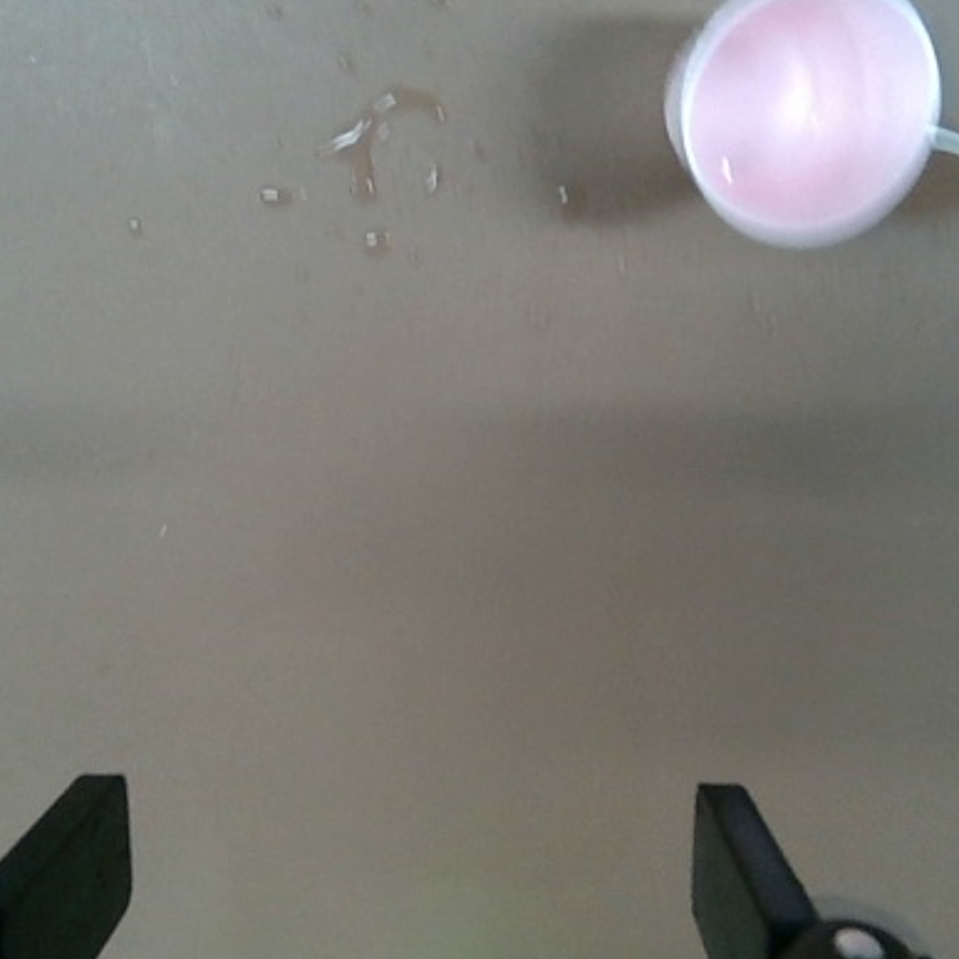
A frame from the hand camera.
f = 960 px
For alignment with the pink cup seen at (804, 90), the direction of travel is right.
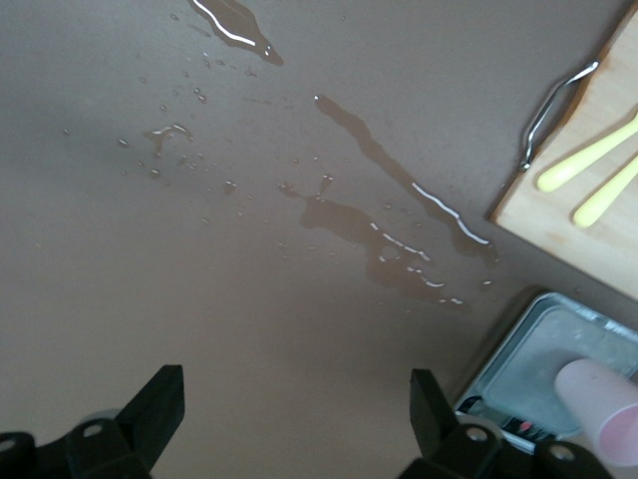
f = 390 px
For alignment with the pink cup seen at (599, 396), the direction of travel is right.
